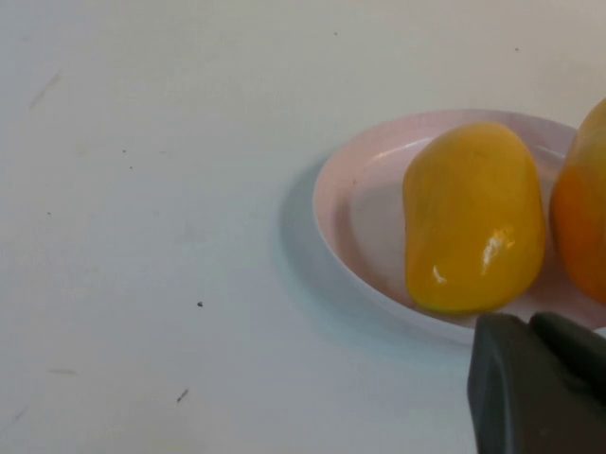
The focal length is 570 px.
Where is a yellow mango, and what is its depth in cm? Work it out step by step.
Pixel: (470, 188)
Edges: (405, 220), (542, 215)
Size in pixels = √((542 - 405)² + (220 - 215)²) = 137 px
Physical size ≈ 6.1 cm
Distance from the camera = focal length · physical size / size in pixels = 570 · 6.1 / 137 = 25.4 cm
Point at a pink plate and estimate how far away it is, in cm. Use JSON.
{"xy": [358, 213], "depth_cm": 33.3}
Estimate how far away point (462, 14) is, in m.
0.548
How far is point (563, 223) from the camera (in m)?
0.268
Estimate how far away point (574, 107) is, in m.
0.415
